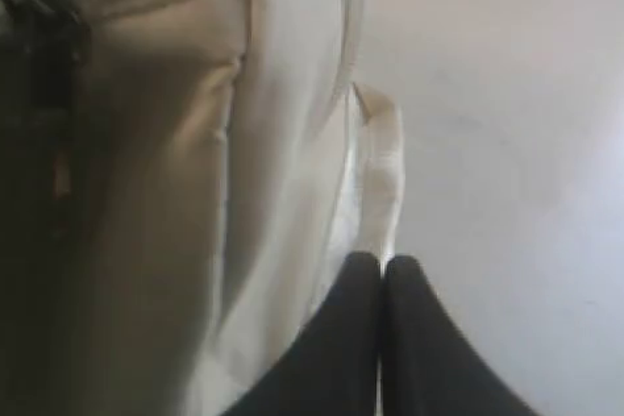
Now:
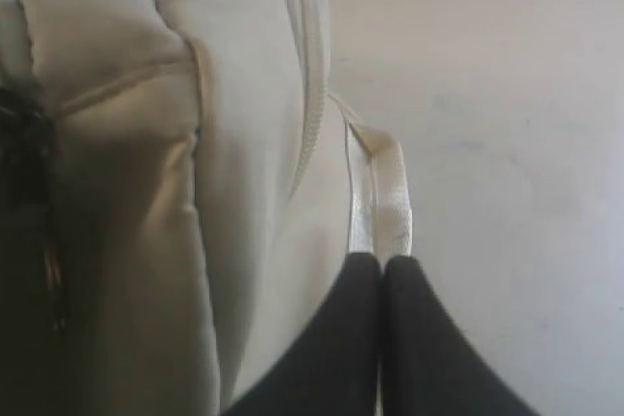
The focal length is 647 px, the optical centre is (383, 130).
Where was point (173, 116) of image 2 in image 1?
[219, 40]
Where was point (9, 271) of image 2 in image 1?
[21, 172]
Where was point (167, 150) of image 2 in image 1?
[208, 73]
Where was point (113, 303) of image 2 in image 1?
[126, 220]
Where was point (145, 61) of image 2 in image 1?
out of view
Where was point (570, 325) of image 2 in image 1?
[539, 309]
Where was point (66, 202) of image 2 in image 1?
[91, 110]
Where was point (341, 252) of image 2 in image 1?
[329, 207]
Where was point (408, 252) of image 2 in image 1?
[392, 215]
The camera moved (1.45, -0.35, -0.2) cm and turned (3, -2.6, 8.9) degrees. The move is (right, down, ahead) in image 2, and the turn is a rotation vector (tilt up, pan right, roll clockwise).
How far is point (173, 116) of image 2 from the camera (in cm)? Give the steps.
Match in image 1: (219, 40)
Lens distortion: small
Without the rotation = (219, 40) rotated by (-3, 2.6, -8.9) degrees = (241, 99)
Disparity in x = 241 - 173 = 68 px
Pixels from centre = 241 - 383 = -142 px
Depth = (focal length * move right - pixels from centre * move ahead) / disparity = (647 * 1.45 - (-142) * (-0.2)) / 68 = (938.15 - 28.4) / 68 = 909.75 / 68 = 13.4 cm
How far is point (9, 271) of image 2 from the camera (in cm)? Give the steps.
Match in image 1: (21, 172)
Lens distortion: small
Without the rotation = (21, 172) rotated by (-3, 2.6, -8.9) degrees = (69, 257)
Disparity in x = 69 - 9 = 60 px
Pixels from centre = 69 - 383 = -314 px
Depth = (focal length * move right - pixels from centre * move ahead) / disparity = (647 * 1.45 - (-314) * (-0.2)) / 60 = (938.15 - 62.8) / 60 = 875.35 / 60 = 14.6 cm
